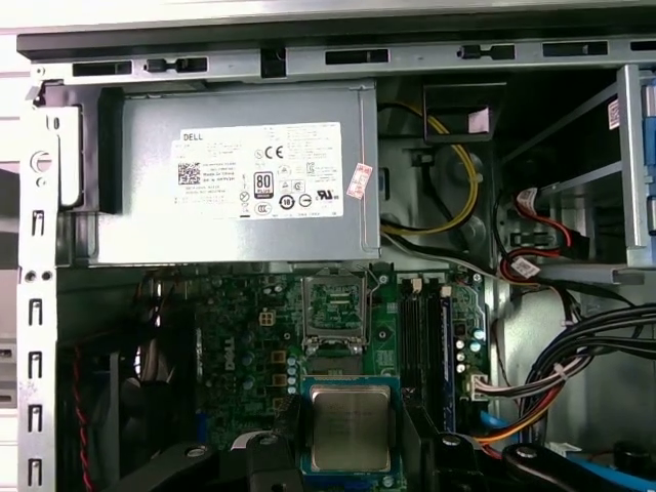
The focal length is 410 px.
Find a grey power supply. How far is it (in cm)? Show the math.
Position in the image: (241, 174)
Endpoints: (122, 176), (376, 170)
Apparent span = √((376 − 122)² + (176 − 170)²) = 254 px
Physical span ≈ 11.6 cm
Distance from the camera = focal length × physical span / apparent span = 410 × 11.6 / 254 = 18.7 cm
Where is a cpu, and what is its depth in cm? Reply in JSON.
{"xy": [350, 426], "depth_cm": 15.0}
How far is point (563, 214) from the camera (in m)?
0.323
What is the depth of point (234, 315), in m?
0.324
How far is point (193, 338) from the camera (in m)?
0.270
